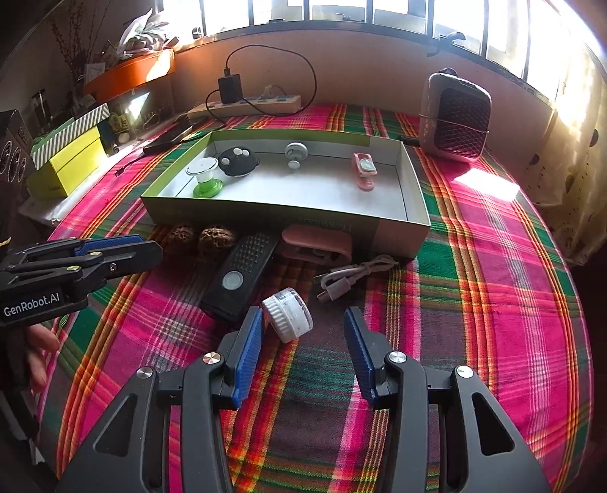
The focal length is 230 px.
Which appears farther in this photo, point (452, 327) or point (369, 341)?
point (452, 327)

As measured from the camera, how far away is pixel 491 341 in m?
0.117

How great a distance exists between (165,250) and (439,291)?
0.729ft

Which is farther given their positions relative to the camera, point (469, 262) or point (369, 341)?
point (469, 262)

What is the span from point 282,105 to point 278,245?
0.373 metres

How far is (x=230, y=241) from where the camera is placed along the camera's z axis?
0.152m

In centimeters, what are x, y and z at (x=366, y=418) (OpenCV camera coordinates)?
(3.5, 8.8, 9.9)

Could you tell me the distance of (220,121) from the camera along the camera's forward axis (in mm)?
407

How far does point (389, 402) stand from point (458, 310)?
11.0 cm

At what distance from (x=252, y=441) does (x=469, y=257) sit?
0.692 ft

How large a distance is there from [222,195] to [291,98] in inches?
12.83

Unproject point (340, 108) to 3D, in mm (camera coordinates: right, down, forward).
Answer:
(86, -320, 436)

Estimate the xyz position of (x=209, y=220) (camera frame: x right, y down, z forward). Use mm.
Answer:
(-75, -27, 178)

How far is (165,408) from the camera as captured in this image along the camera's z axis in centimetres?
6.2

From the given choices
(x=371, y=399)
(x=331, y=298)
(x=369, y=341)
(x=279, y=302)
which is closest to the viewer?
(x=371, y=399)

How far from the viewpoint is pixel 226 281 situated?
132mm

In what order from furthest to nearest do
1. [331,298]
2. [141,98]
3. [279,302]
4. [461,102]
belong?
1. [141,98]
2. [461,102]
3. [331,298]
4. [279,302]

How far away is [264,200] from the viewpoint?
0.699 ft

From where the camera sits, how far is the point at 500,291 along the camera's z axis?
142mm

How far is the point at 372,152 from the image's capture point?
247mm

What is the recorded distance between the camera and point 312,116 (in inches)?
15.25

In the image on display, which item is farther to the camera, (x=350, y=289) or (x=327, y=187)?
(x=327, y=187)

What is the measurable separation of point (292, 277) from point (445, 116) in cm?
29.4
